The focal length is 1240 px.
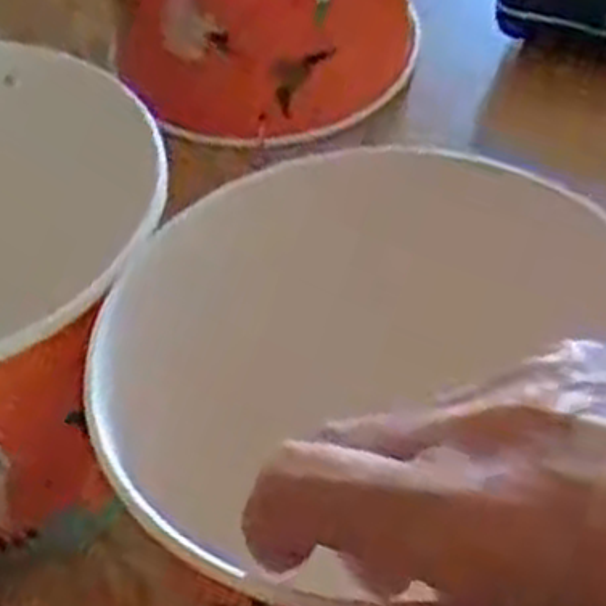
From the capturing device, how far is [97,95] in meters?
0.473

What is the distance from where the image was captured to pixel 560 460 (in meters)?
0.251

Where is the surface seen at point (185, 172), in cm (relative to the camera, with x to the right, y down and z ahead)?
(-5.9, -6.5, 61.8)

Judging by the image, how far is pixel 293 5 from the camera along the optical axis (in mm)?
581

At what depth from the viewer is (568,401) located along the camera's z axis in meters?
0.265

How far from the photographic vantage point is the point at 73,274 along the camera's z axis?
54.8 cm

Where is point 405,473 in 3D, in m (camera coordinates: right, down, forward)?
(0.021, 0.036, 0.261)

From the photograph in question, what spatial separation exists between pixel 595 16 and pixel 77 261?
0.944ft

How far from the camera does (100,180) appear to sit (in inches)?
20.10

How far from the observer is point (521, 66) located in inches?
26.29

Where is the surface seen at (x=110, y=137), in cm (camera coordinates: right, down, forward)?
(-7.7, -6.6, 49.2)

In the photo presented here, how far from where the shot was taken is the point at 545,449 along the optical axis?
0.828ft

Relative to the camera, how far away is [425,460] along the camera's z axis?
0.263 meters
